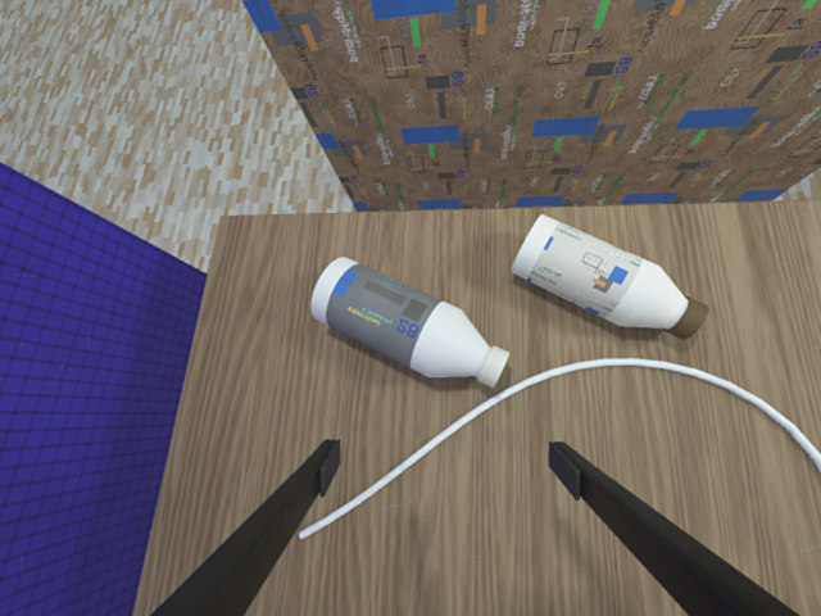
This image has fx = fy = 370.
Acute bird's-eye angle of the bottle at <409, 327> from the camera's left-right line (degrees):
28
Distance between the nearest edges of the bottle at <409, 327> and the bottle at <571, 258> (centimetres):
5.5
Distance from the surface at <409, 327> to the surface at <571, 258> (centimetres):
13.1
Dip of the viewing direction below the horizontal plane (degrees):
72
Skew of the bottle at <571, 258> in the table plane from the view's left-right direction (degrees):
32
